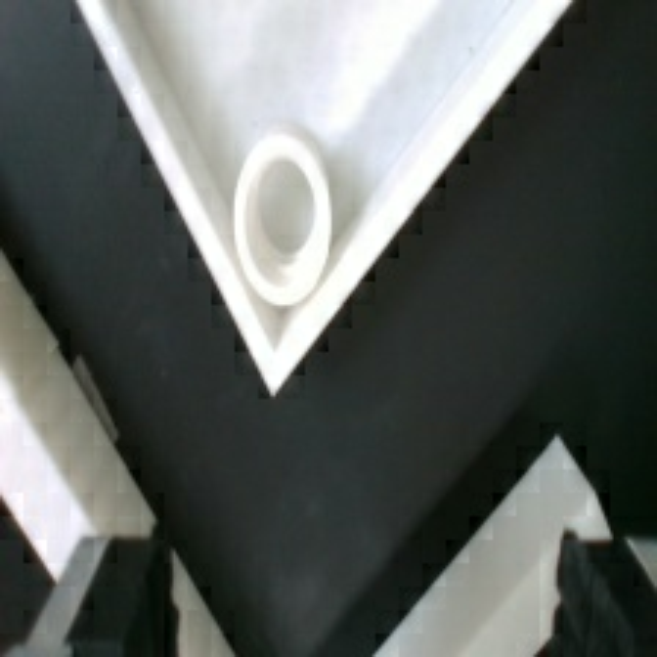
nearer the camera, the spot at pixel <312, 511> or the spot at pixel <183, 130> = The spot at pixel <183, 130>
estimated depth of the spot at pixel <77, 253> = 7.7 inches
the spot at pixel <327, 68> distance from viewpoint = 7.3 inches
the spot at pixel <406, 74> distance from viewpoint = 7.3 inches
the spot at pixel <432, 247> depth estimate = 7.8 inches
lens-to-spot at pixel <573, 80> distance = 7.3 inches
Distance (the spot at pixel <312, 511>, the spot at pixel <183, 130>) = 4.4 inches
